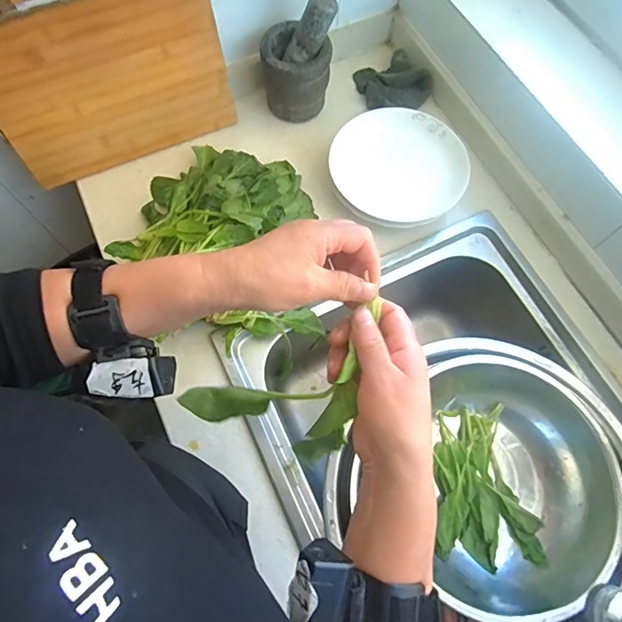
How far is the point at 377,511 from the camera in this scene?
0.316 m

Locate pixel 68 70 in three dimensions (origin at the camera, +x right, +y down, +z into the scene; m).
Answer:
(-0.309, -0.306, 0.561)

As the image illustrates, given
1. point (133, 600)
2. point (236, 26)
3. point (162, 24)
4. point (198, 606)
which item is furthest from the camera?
point (236, 26)

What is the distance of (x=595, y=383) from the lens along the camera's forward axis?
59.8cm

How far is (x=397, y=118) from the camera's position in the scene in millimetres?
678

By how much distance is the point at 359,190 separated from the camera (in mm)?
637

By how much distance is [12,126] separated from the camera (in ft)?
1.895

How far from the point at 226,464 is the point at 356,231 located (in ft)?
1.171

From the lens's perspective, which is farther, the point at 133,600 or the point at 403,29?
the point at 403,29

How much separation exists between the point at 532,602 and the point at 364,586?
33.7cm

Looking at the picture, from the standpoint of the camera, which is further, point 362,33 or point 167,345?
point 362,33

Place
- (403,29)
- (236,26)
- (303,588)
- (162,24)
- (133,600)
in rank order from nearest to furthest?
(133,600), (303,588), (162,24), (236,26), (403,29)

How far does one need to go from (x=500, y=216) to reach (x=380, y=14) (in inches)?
16.13

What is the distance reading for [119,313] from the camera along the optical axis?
12.07 inches

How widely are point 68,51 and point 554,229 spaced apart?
26.85 inches

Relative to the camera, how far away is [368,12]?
2.441 ft

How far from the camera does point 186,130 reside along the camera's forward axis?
0.697 meters

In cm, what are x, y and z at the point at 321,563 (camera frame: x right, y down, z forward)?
(0.6, 15.9, 29.0)

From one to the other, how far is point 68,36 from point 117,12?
66mm

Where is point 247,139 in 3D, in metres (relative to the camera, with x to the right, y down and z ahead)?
(-0.103, -0.279, 0.720)

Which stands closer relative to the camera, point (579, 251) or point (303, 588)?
point (303, 588)

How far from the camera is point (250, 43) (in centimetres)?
68.7

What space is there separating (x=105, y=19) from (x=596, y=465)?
31.69 inches
